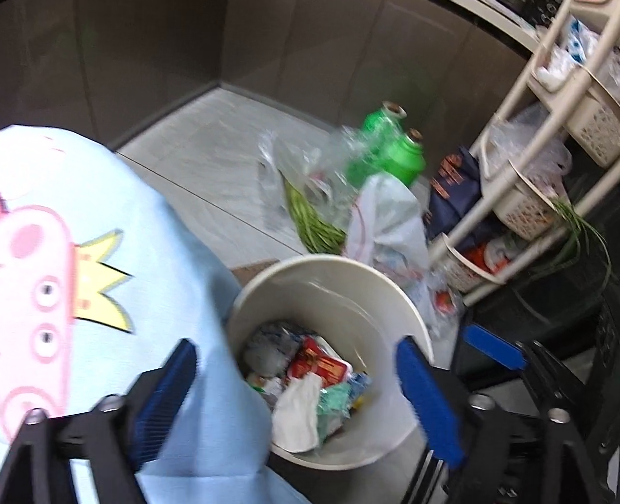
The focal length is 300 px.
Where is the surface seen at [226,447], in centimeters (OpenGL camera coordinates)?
(-3.4, -8.1, -10.2)

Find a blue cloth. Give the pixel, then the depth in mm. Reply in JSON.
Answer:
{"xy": [62, 280], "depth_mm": 114}

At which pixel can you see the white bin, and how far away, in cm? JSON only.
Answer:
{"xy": [336, 274], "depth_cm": 28.7}

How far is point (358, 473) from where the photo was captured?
55.8cm

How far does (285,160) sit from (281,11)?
662 millimetres

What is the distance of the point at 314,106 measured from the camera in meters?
1.142

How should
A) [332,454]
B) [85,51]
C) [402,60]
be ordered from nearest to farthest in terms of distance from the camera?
[332,454] < [85,51] < [402,60]

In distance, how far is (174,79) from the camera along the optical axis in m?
0.945

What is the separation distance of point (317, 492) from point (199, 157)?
3.462 ft

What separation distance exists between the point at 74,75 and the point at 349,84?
3.081 ft

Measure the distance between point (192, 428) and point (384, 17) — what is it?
111.1 cm

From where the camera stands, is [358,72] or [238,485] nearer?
[238,485]

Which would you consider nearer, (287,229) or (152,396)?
(152,396)

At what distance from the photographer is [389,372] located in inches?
10.76

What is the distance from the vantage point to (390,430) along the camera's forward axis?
0.213 metres

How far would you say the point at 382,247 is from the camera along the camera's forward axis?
30.87 inches

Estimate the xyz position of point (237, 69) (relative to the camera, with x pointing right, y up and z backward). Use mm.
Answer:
(-318, 828, -1140)

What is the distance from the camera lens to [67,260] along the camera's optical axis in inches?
4.75

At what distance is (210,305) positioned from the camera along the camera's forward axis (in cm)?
14.0

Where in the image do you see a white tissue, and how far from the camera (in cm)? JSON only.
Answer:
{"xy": [299, 414], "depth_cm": 22.9}
